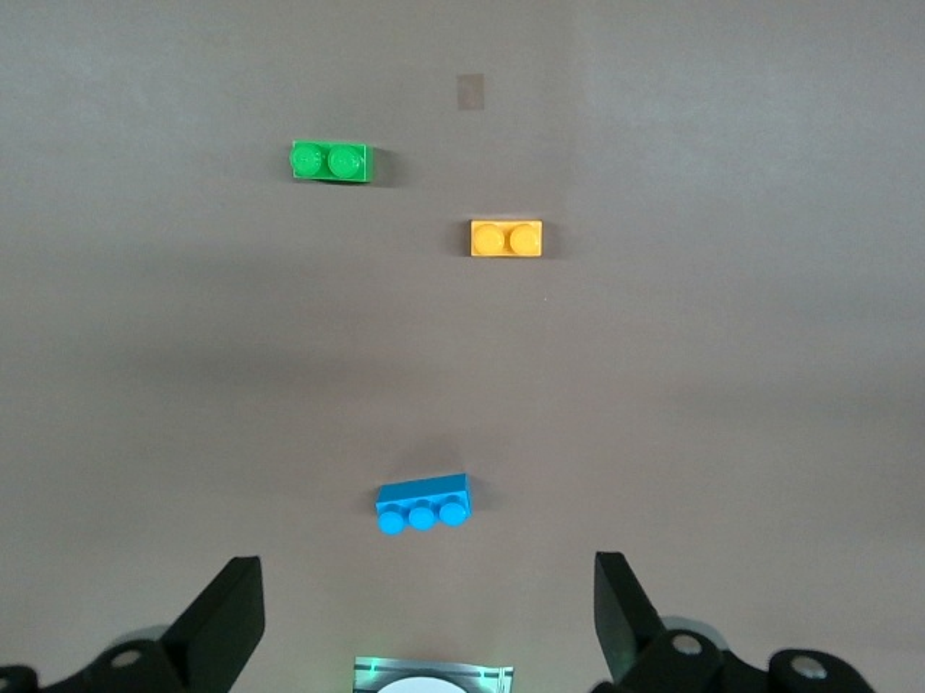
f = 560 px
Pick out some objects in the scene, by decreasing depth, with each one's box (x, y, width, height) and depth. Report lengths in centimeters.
- blue toy brick: [376, 474, 95, 60]; 57.7 cm
- yellow toy brick: [471, 219, 71, 38]; 49.2 cm
- green toy brick: [291, 140, 83, 43]; 46.7 cm

